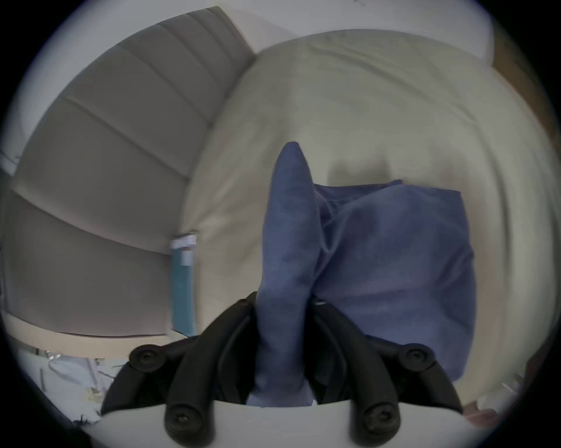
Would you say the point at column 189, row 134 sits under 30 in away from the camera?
yep
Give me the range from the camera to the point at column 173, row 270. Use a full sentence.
The point at column 173, row 270 is at a depth of 11.1 in.
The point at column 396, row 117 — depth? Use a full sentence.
The point at column 396, row 117 is at a depth of 6.7 in.
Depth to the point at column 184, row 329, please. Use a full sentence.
In this image, the depth of the point at column 184, row 329 is roughly 9.4 in.
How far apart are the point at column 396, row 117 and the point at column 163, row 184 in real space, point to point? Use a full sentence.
distance from the point at column 396, row 117 to the point at column 163, row 184 is roughly 15.4 in
